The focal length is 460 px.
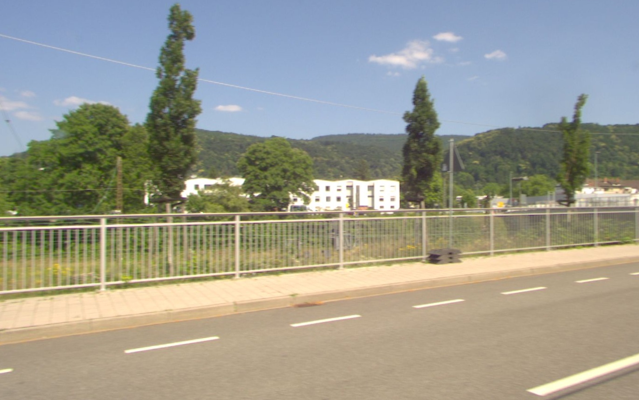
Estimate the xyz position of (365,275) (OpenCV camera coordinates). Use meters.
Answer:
(0.97, 1.54, 9.67)

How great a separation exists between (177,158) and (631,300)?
914 centimetres

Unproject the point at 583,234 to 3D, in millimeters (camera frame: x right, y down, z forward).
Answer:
(8710, 1098, 14694)

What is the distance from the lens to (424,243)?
11.7 meters

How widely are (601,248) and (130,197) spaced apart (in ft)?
259

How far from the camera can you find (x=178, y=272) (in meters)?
9.01

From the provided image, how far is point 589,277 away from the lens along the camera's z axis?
9.59 metres

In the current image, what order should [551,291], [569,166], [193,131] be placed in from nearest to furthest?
[551,291]
[193,131]
[569,166]

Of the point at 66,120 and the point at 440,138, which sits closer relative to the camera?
the point at 440,138

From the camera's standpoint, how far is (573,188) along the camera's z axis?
53.9 feet

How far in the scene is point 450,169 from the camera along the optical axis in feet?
37.7

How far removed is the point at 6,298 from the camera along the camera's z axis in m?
8.20

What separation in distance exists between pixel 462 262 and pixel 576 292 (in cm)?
359

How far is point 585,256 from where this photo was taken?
12501 mm

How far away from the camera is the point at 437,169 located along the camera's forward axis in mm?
13467

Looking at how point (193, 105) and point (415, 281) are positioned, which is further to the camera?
point (193, 105)

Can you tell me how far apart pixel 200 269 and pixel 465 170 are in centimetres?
686

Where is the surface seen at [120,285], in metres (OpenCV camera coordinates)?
(-3.79, 1.58, 9.01)

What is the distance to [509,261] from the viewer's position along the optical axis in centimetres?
1158

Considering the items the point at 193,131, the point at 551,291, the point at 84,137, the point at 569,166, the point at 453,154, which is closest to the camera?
the point at 551,291

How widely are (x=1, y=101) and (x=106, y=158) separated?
62107mm

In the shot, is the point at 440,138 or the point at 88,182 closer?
the point at 440,138

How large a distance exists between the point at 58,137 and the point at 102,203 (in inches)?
512
